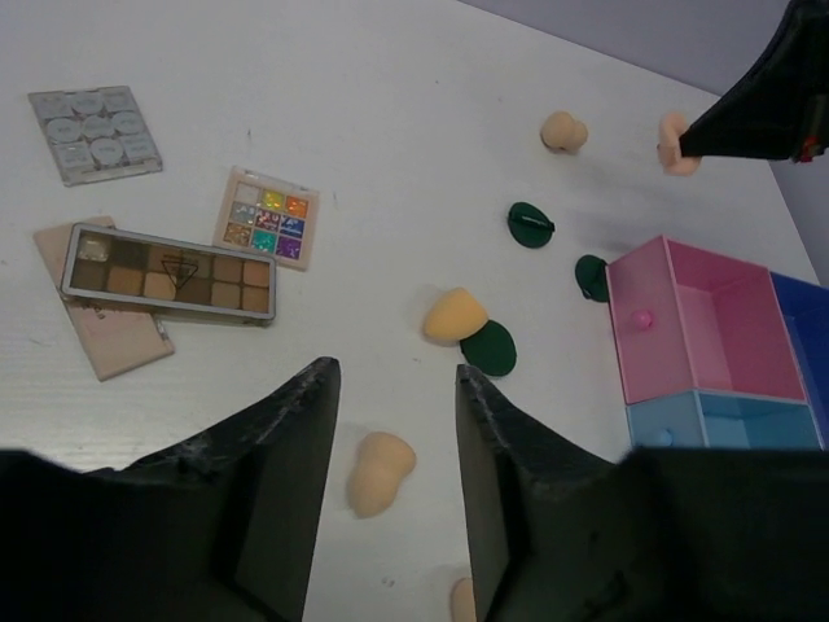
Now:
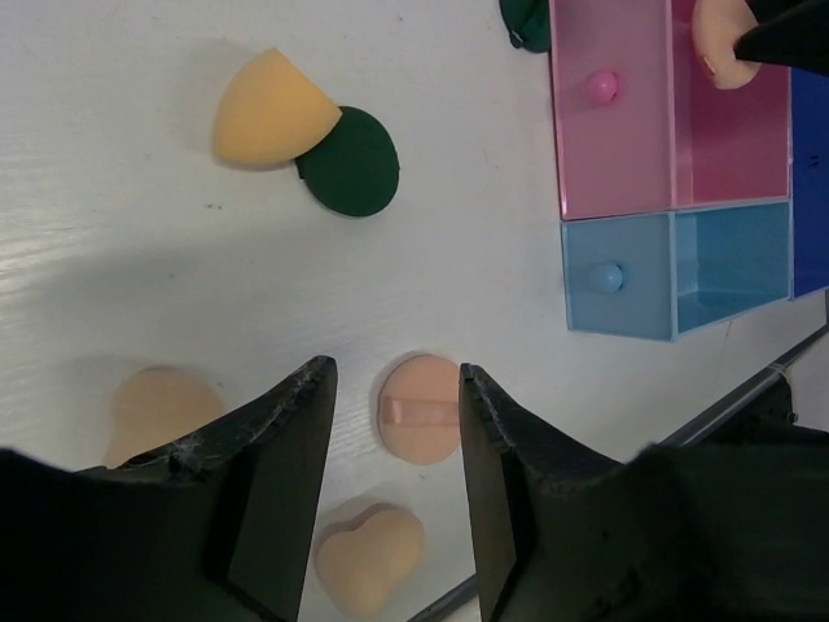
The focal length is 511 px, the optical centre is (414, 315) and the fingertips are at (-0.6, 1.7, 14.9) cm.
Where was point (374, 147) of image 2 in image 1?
[503, 341]
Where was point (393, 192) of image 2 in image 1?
[512, 366]
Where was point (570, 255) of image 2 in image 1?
[634, 427]
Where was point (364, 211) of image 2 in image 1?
[496, 373]
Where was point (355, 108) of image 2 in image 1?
[495, 321]
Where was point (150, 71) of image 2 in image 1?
[398, 295]
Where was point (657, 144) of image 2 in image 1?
[679, 350]
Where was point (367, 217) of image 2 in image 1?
[497, 377]
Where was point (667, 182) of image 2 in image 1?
[689, 371]
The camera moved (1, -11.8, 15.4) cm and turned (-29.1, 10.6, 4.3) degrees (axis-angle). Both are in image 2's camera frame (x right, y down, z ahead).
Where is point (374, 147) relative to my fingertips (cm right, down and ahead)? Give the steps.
In image 1: (503, 341)
Lens distortion: small
Without the rotation = (503, 341) rotated by (29.1, -10.6, -4.3) degrees = (401, 61)
Disparity in y = 61 − 147 = -86 px
Pixels from centre = 61 − 315 = -254 px
Depth = (focal length × move down − pixels from centre × move ahead) ÷ disparity = (511 × (-11.8) − (-254) × 15.4) ÷ (-86) = (-6029.8 − (-3911.6)) ÷ (-86) = -2118.2 ÷ (-86) = 24.6 cm
Right of the camera = (x − centre x) × depth ÷ focal length = (374 − 414) × 24.6 ÷ 511 = -1.9 cm
Down from the camera = (y − centre y) × depth ÷ focal length = (147 − 315) × 24.6 ÷ 511 = -8.1 cm
From the fingertips = (right, down, depth) − fingertips = (-1.9, -8.1, 24.6) − (-0.6, 1.7, 14.9) = (-1.3, -9.8, 9.7) cm
Is that point where the fingertips would close? no
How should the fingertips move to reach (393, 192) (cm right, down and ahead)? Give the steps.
In image 1: (512, 366)
Lens distortion: small
Without the rotation = (512, 366) rotated by (29.1, -10.6, -4.3) degrees = (412, 90)
Disparity in y = 90 − 192 = -102 px
Pixels from centre = 90 − 315 = -225 px
Depth = (focal length × move down − pixels from centre × move ahead) ÷ disparity = (511 × (-11.8) − (-225) × 15.4) ÷ (-102) = (-6029.8 − (-3465)) ÷ (-102) = -2564.8 ÷ (-102) = 25.1 cm
Right of the camera = (x − centre x) × depth ÷ focal length = (393 − 414) × 25.1 ÷ 511 = -1.0 cm
Down from the camera = (y − centre y) × depth ÷ focal length = (192 − 315) × 25.1 ÷ 511 = -6.0 cm
From the fingertips = (right, down, depth) − fingertips = (-1.0, -6.0, 25.1) − (-0.6, 1.7, 14.9) = (-0.4, -7.7, 10.2) cm
Is that point where the fingertips would close? no
